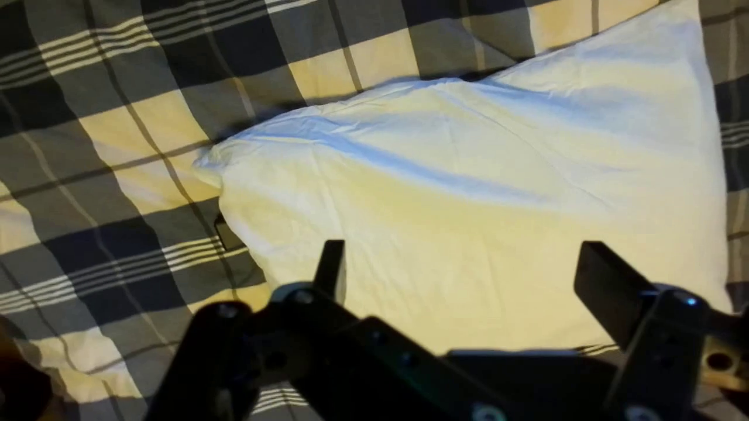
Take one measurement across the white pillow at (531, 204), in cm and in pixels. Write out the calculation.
Real size ≈ 59.0 cm
Edges: (269, 281), (720, 149)
Apparent size = √((720 − 269)² + (281 − 149)²) = 470 px
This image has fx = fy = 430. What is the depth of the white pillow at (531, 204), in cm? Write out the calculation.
Depth = focal length × real size / apparent size = 430 × 59.0 / 470 = 54.0 cm
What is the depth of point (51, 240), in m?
0.650
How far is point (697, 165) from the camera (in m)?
0.507
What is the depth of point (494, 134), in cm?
50.3
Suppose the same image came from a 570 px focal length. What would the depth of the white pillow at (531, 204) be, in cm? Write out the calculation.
Depth = focal length × real size / apparent size = 570 × 59.0 / 470 = 71.6 cm
